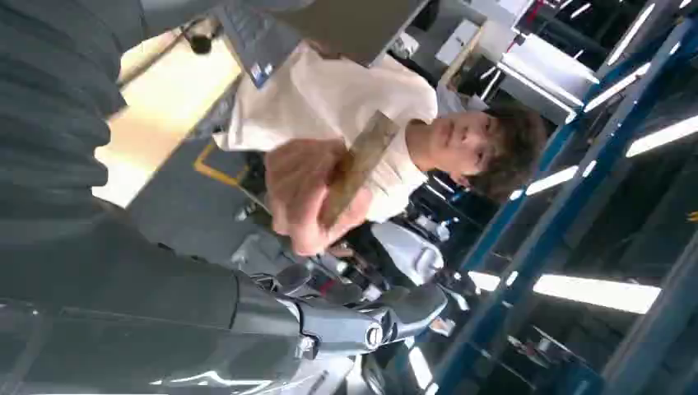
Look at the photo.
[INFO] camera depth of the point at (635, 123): 3.7 metres
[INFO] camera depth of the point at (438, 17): 2.7 metres
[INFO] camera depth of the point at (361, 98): 0.8 metres
